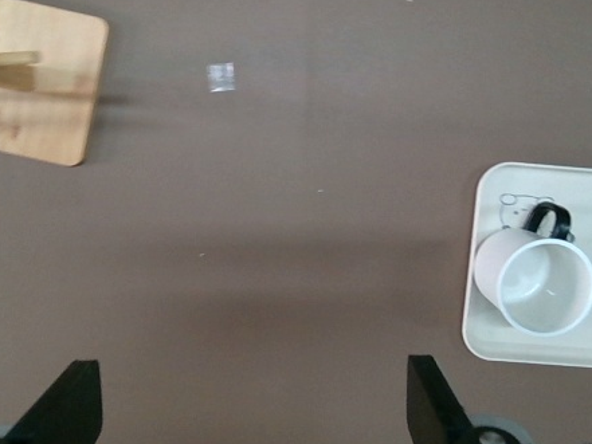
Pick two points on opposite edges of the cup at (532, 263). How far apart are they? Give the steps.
Actual size ≈ 11.1 cm
Endpoints: (509, 228), (574, 326)
Size in pixels = √((574 − 509)² + (326 − 228)²) = 118 px
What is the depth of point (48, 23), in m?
0.543
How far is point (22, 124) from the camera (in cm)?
54.9
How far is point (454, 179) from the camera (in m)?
0.565
